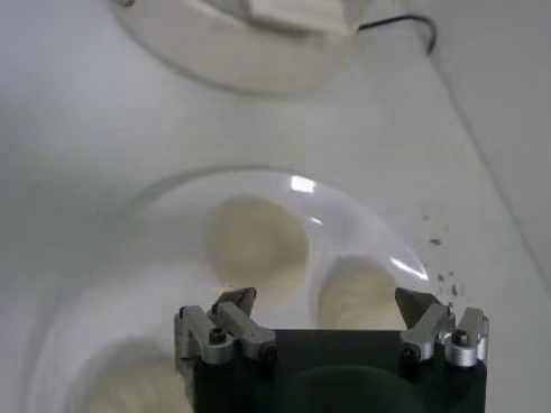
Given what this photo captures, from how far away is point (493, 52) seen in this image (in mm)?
477

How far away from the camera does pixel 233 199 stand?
0.318m

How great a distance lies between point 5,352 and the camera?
241 mm

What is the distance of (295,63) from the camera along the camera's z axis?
0.365m

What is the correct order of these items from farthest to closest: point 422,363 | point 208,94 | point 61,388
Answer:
point 208,94 > point 61,388 > point 422,363

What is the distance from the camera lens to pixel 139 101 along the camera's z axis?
35.9 cm

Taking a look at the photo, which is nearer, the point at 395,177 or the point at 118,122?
the point at 118,122

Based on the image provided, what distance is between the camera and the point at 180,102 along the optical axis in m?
0.373

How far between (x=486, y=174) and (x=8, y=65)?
0.541m

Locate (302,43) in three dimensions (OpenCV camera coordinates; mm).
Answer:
(26, -151, 345)

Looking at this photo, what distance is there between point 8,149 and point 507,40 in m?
0.555

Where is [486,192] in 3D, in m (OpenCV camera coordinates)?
(0.281, -0.019, 0.470)

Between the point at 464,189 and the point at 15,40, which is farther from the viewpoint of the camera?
the point at 464,189

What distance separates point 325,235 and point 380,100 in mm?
235

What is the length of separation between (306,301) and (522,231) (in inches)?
13.12

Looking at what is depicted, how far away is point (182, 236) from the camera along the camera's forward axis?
0.294 m

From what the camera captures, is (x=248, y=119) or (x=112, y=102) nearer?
(x=112, y=102)

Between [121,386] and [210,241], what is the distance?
0.114m

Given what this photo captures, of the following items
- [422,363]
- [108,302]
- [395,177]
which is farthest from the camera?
[395,177]

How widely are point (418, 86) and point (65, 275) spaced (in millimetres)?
487

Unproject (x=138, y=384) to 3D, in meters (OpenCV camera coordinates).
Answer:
(-0.088, 0.115, 0.247)

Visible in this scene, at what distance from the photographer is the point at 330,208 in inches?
13.70

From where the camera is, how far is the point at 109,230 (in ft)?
0.967
